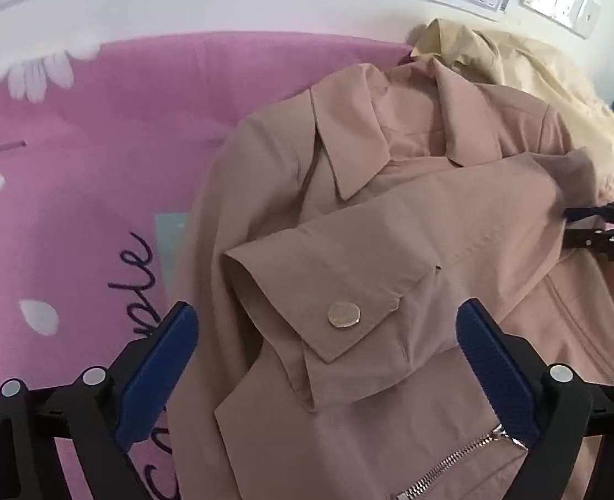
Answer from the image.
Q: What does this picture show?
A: It shows a dusty-pink jacket-like garment laid out on a pink printed cloth, with robotic gripper fingers in view around it.
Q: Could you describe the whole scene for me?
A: A dusty-pink garment with a collar lies on a pink cloth printed with white petals and dark cursive lettering, one sleeve folded across its front. A round button shows on the cuff and a metal zipper runs along the lower part. Cream fabric is bunched behind it at the upper right, and black gripper parts with blue pads reach in from the edges.
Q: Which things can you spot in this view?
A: I can see a dusty-pink collared garment, a pink printed cloth with lettering and white petal shapes, some cream fabric, and black-and-blue gripper fingers.
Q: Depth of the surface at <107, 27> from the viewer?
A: roughly 0.256 m
